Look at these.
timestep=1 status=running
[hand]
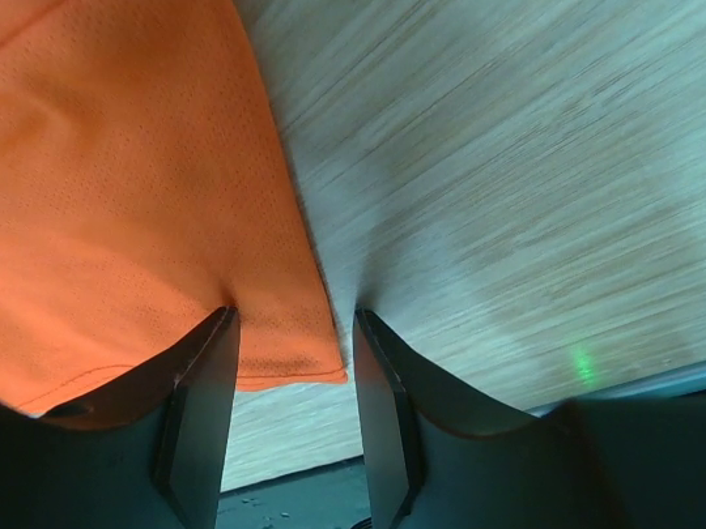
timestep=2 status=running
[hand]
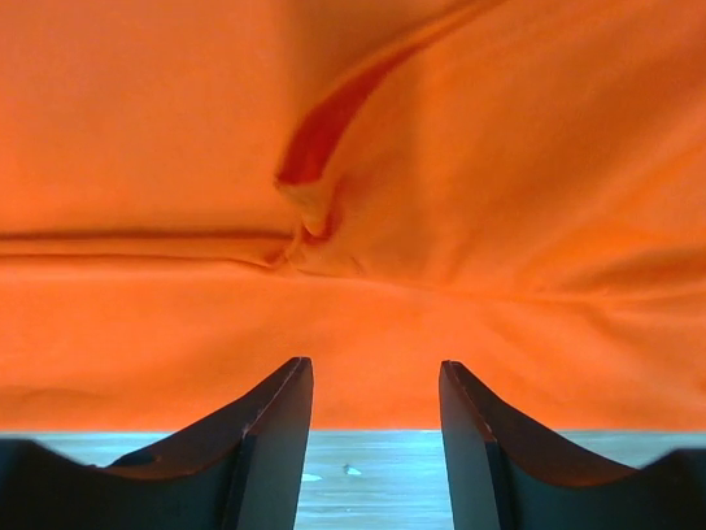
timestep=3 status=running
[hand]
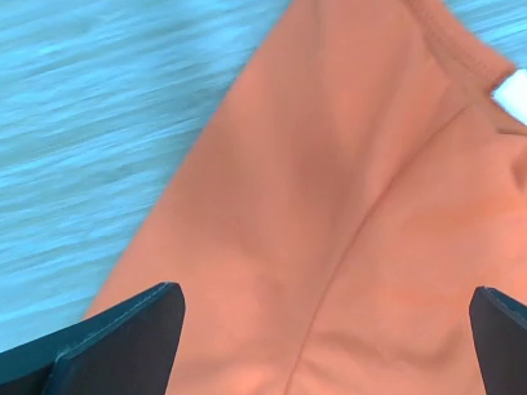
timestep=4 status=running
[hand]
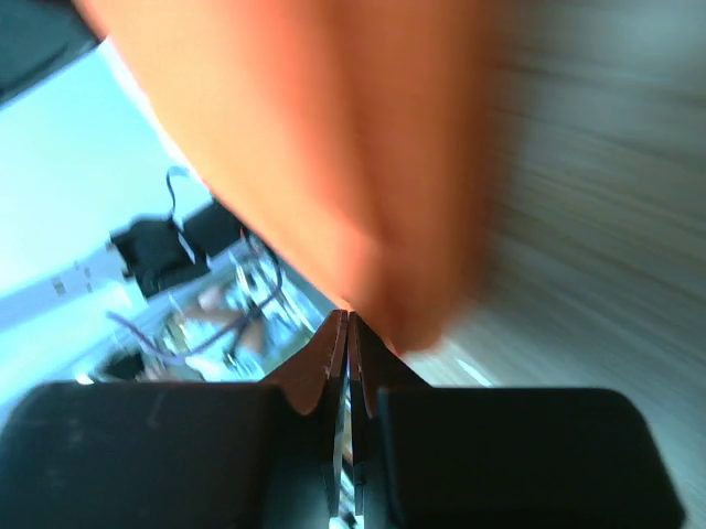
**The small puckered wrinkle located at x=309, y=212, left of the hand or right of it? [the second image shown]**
left

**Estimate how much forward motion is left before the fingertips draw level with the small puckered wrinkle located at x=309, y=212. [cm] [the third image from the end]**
7

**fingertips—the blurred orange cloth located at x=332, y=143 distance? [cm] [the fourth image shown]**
7

